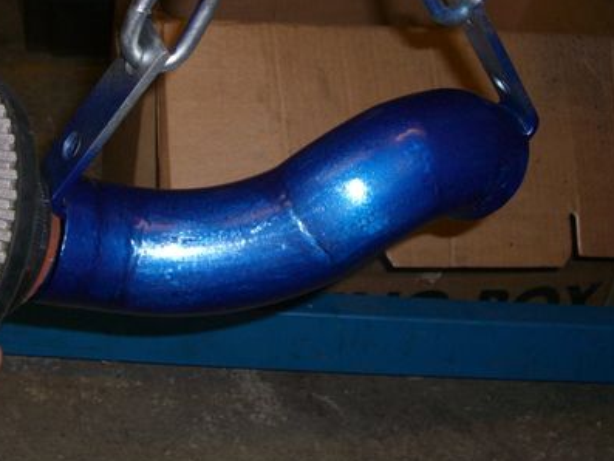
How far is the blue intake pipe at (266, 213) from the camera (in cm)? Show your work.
Endpoints: (47, 275), (528, 150)
Physical size ≈ 27.7 cm
Apparent size = sqrt((528 - 47)^2 + (275 - 150)^2) = 497 px
Focal length ≈ 1090 px
Distance from the camera = focal length * physical size / apparent size = 1090 * 27.7 / 497 = 60.8 cm
